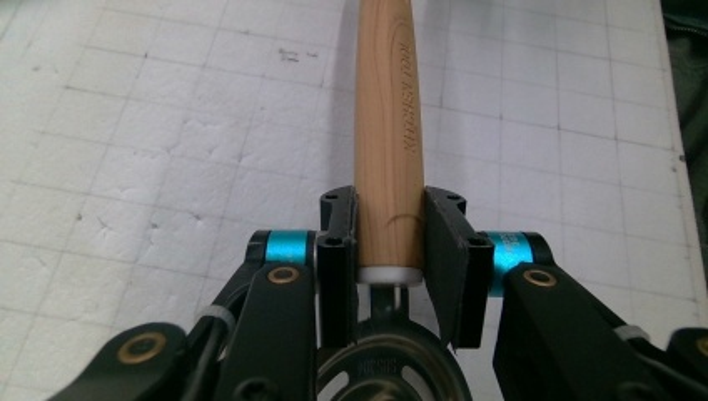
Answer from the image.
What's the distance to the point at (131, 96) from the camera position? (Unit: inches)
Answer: 5.4 in.
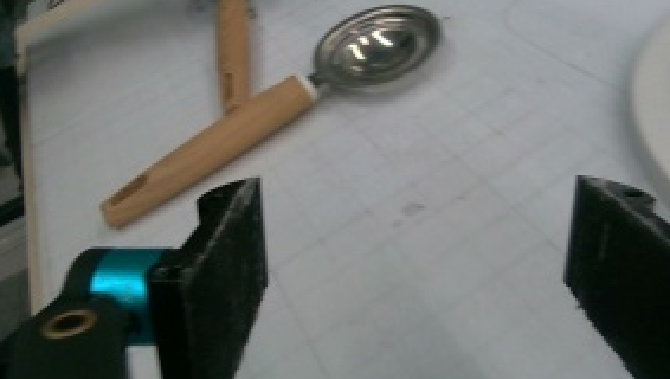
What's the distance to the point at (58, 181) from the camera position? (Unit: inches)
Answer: 12.2 in.
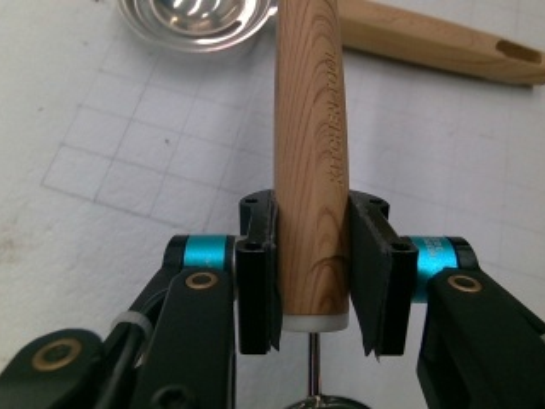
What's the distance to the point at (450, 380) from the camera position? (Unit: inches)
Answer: 2.6 in.
